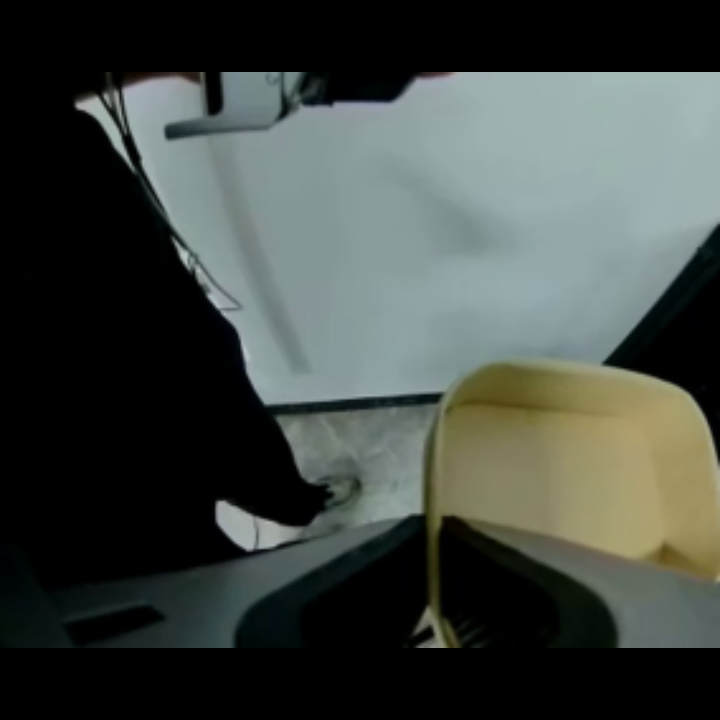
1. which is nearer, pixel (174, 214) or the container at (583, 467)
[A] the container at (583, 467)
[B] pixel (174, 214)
A
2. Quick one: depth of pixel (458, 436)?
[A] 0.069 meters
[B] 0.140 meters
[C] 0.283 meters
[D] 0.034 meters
B
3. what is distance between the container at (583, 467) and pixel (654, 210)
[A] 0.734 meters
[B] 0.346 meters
A
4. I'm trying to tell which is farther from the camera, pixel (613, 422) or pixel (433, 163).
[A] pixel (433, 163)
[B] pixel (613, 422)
A
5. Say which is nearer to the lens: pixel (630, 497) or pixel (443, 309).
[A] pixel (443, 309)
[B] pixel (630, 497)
B
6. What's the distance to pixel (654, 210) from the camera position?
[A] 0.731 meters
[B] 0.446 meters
B
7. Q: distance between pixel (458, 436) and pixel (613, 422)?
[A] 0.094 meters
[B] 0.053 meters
A
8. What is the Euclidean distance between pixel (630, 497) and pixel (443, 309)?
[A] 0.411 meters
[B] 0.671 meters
B
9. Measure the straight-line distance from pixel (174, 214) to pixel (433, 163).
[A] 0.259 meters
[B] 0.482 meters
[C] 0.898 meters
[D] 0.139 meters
B
